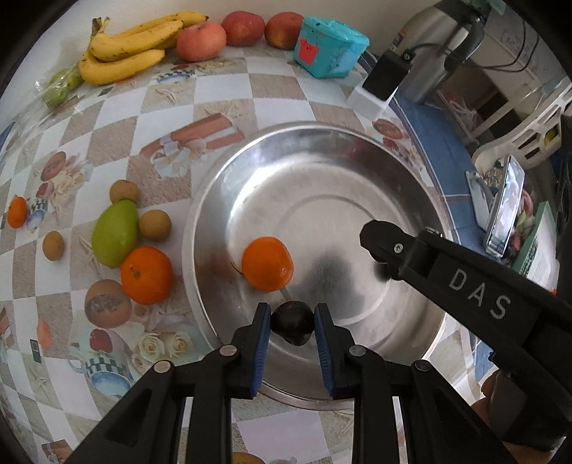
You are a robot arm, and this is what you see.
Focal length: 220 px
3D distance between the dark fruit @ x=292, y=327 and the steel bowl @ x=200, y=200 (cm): 9.8
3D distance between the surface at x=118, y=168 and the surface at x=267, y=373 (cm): 22.0
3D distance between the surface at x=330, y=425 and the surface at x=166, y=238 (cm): 20.9
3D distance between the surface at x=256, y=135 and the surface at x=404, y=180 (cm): 15.0
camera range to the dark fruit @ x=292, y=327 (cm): 11.4
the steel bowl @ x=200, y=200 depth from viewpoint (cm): 13.3
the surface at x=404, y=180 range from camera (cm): 19.4
